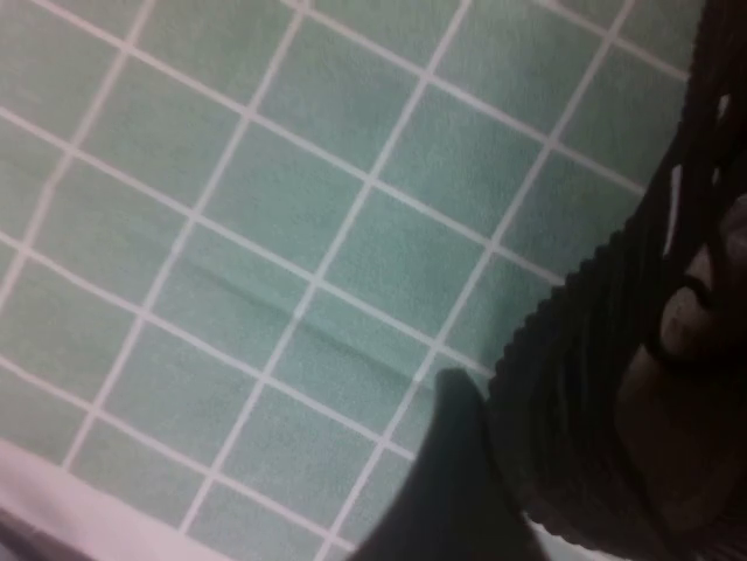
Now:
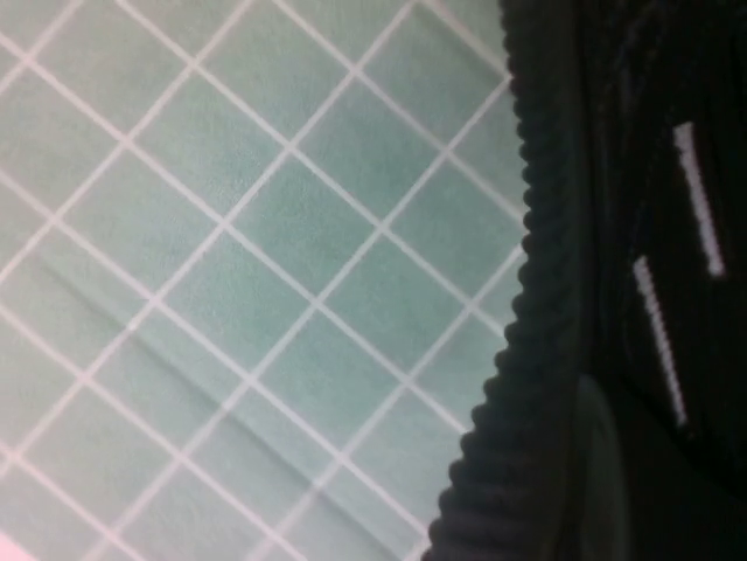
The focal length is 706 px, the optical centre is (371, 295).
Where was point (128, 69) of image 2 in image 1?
[226, 29]
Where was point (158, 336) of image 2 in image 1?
[327, 317]
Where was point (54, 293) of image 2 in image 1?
[210, 295]
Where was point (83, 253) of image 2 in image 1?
[229, 245]
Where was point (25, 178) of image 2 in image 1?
[149, 178]
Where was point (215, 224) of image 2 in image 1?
[360, 182]
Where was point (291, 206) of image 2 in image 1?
[439, 141]
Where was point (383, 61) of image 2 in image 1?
out of view
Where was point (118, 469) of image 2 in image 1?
[319, 462]
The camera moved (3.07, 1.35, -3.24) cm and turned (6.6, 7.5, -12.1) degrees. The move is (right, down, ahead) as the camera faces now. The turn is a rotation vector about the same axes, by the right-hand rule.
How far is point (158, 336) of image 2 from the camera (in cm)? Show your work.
In image 1: (327, 317)
Lens distortion: small
Corrected for the turn = (327, 317) rotated by (-6.6, -7.5, 12.1) degrees = (220, 380)
Parallax in x = 220 − 158 = 62 px
Pixels from centre = 220 − 371 = -151 px
Depth = (focal length × move right − pixels from centre × move ahead) ÷ parallax = (706 × 3.07 − (-151) × (-3.24)) ÷ 62 = (2167.42 − 489.24) ÷ 62 = 1678.18 ÷ 62 = 27.1 cm
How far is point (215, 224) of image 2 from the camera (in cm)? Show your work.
In image 1: (360, 182)
Lens distortion: small
Corrected for the turn = (360, 182) rotated by (-6.6, -7.5, 12.1) degrees = (284, 254)
Parallax in x = 284 − 215 = 69 px
Pixels from centre = 284 − 371 = -87 px
Depth = (focal length × move right − pixels from centre × move ahead) ÷ parallax = (706 × 3.07 − (-87) × (-3.24)) ÷ 69 = (2167.42 − 281.88) ÷ 69 = 1885.54 ÷ 69 = 27.3 cm
